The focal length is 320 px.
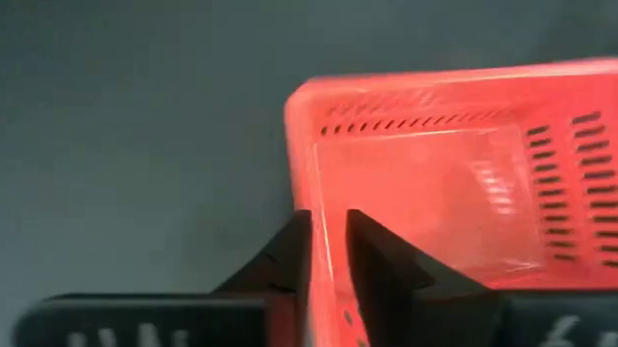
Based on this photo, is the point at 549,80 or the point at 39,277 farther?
the point at 39,277

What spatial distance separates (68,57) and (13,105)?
0.126 ft

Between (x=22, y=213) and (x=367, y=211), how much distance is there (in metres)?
0.179

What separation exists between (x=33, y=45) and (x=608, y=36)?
335mm

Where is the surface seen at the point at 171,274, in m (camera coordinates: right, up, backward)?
(-0.073, -0.053, -0.169)

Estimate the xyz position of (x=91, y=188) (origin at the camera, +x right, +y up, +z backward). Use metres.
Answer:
(-0.115, -0.008, -0.170)

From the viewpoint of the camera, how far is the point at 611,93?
13.2 centimetres

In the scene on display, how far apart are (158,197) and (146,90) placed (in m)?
0.059

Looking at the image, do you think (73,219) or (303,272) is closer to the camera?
(303,272)

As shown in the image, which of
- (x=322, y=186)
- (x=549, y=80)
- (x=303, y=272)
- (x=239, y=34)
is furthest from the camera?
(x=239, y=34)

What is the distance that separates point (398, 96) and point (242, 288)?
0.092 meters

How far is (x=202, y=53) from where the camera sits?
18.1 centimetres

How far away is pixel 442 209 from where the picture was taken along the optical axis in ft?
0.542

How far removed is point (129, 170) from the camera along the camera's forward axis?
0.566 feet

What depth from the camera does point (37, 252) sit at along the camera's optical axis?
0.165 metres

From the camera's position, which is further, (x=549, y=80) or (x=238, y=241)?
(x=238, y=241)

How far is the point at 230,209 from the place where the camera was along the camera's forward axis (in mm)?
175

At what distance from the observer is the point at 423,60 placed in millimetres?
190

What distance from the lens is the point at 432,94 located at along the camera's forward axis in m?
0.124

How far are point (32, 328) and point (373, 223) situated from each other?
7.8 cm

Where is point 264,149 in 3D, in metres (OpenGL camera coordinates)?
(-0.025, 0.013, -0.179)

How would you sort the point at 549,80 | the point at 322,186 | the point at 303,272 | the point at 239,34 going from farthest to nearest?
1. the point at 239,34
2. the point at 322,186
3. the point at 549,80
4. the point at 303,272

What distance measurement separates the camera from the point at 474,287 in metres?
0.062
